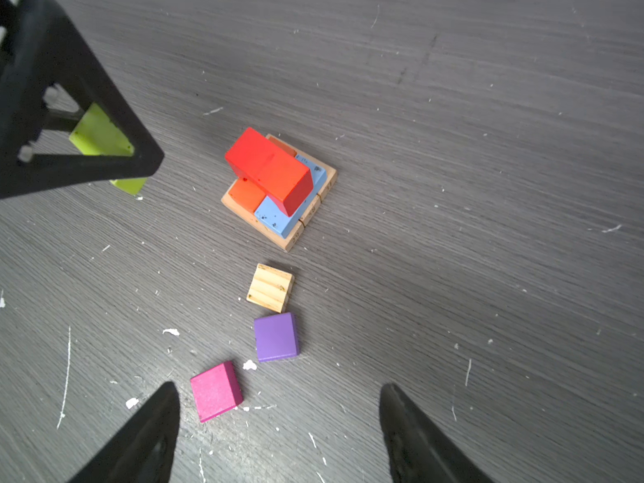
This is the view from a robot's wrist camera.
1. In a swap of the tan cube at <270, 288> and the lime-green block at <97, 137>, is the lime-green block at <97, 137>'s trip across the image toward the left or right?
right
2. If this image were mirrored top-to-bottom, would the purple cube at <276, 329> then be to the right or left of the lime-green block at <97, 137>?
right
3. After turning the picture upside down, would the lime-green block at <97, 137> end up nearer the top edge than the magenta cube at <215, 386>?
no
